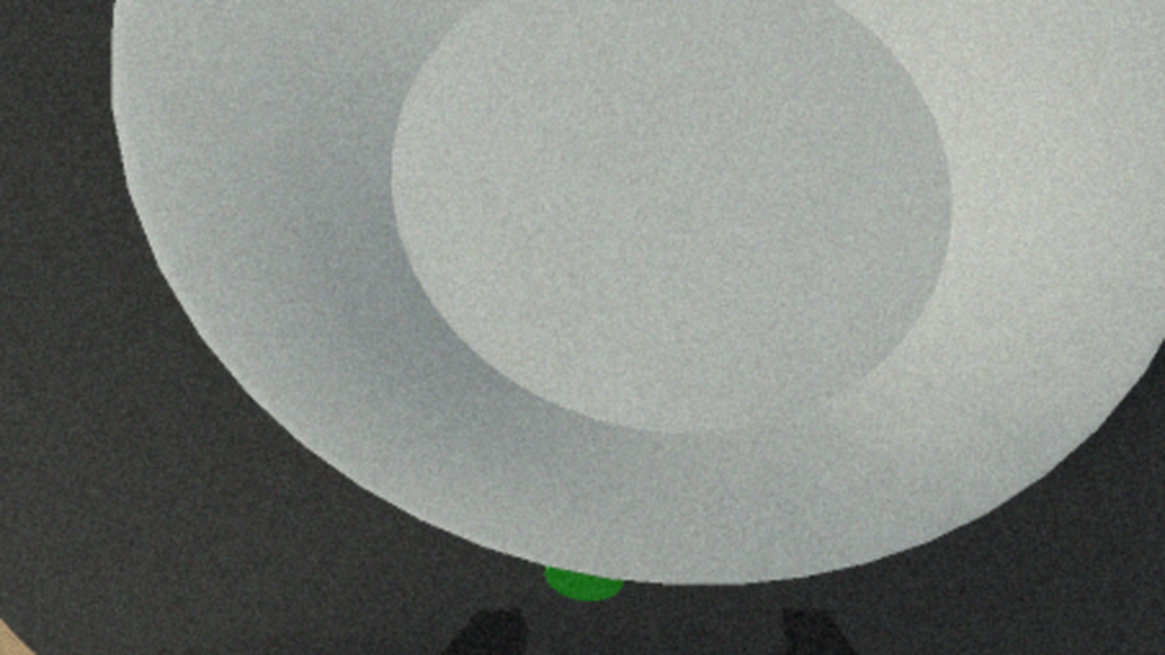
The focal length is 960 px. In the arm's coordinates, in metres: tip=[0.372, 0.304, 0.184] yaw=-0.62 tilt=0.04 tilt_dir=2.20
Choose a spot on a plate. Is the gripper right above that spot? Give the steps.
Plate: pixel (668, 127)
Spot straight below the gripper: (696, 215)
Error right in the image ≈ -0.004 m
Error up in the image ≈ 0.018 m
Image right, in the arm's axes = (cos(yaw), sin(yaw)) = (cos(-0.62), sin(-0.62)) = (0.814, -0.581)
Image up, in the arm's axes = (-sin(yaw), cos(yaw)) = (0.581, 0.814)
Move = error right · image right + error up · image up = -0.004 · (0.814, -0.581) + 0.018 · (0.581, 0.814) = (0.007, 0.017) m
Target = tip + move = (0.372, 0.304) + (0.007, 0.017) = (0.379, 0.321) m
Distance to move = √(0.007² + 0.017²) = 0.018 m
Lined up (within 0.02 m)? 0.018 < 0.02, so yes
